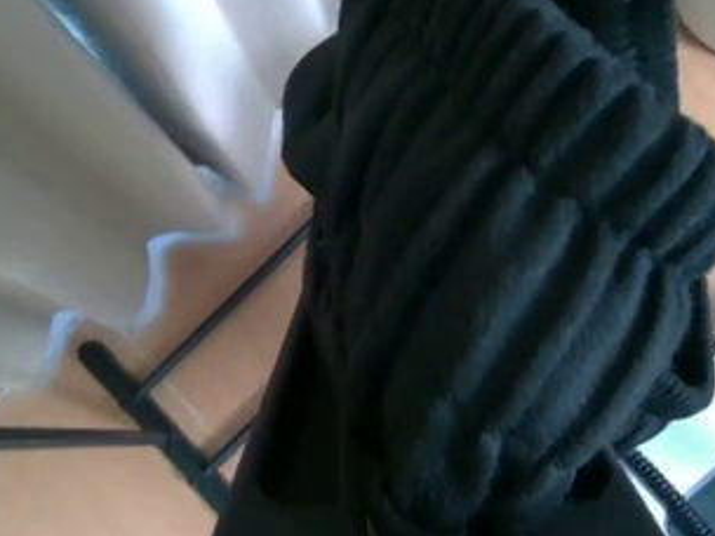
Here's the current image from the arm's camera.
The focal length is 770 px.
Along the viewing direction, how far away is the spot at x=170, y=360? Give it in feet. No need to be exact. Tell me briefly.
The depth is 4 feet.
Along the viewing direction, how far away is the spot at x=198, y=266? Give it in feet. No need to be exact. Tell me briefly.
The depth is 4 feet.
Along the viewing direction, how far away is the spot at x=128, y=421? Give it in feet. No need to be exact. Tell me briefly.
The depth is 4 feet.
